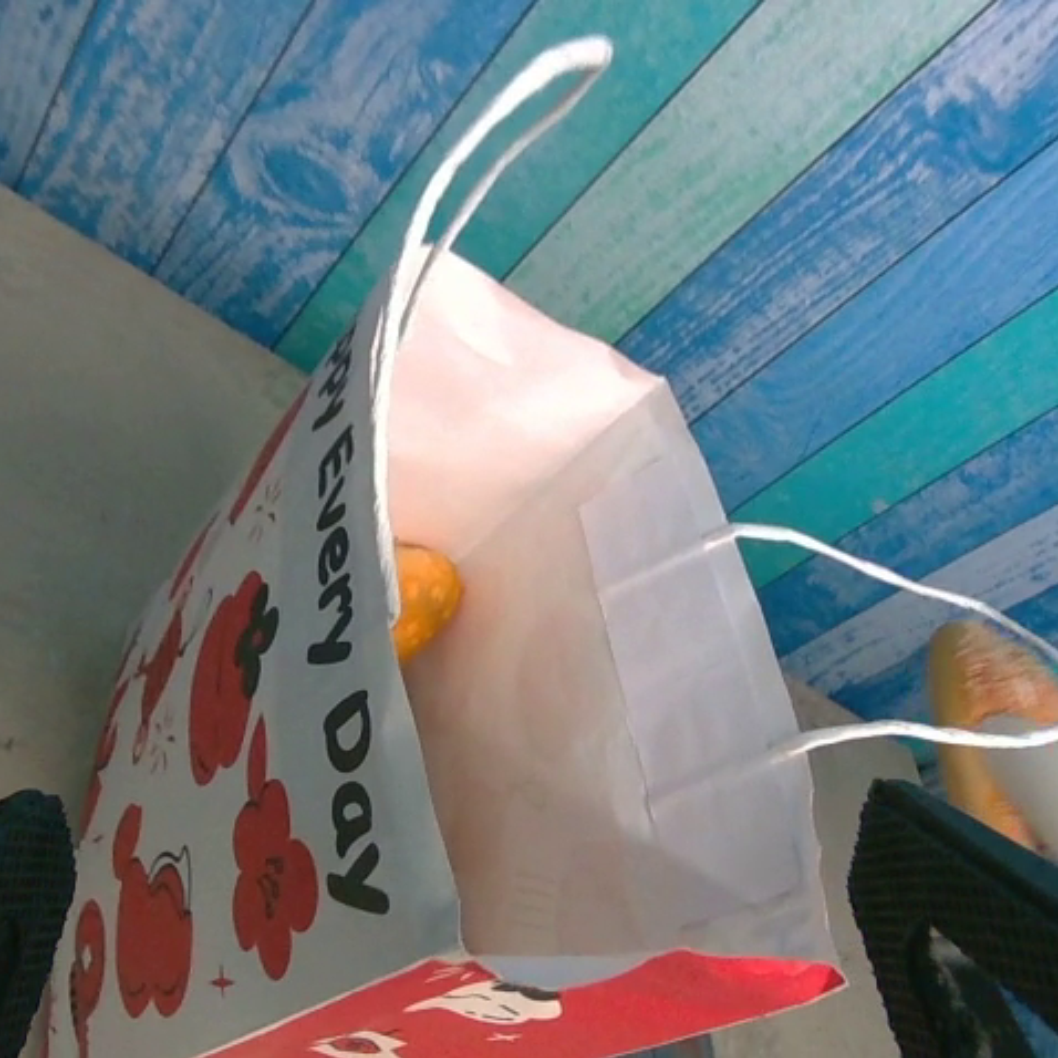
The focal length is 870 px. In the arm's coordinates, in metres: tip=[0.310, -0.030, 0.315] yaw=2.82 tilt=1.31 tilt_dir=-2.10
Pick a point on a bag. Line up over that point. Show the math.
Bag: pixel (567, 802)
Where the gripper would land: left of the picture
Error right in the picture: about 0.140 m
Error up in the picture: about 0.094 m
Picture right, in the arm's axes = (cos(yaw), sin(yaw)) = (cos(2.82), sin(2.82)) = (-0.949, 0.316)
Picture up, in the arm's axes = (-sin(yaw), cos(yaw)) = (-0.316, -0.949)
Move = error right * picture right + error up * picture up = 0.140 * (-0.949, 0.316) + 0.094 * (-0.316, -0.949) = (-0.163, -0.045) m
New position = tip + move = (0.310, -0.030) + (-0.163, -0.045) = (0.147, -0.075) m
Distance to move = sqrt((-0.163)^2 + (-0.045)^2) = 0.169 m
Lined up already (within 0.02 m)? 0.169 >= 0.02, so no
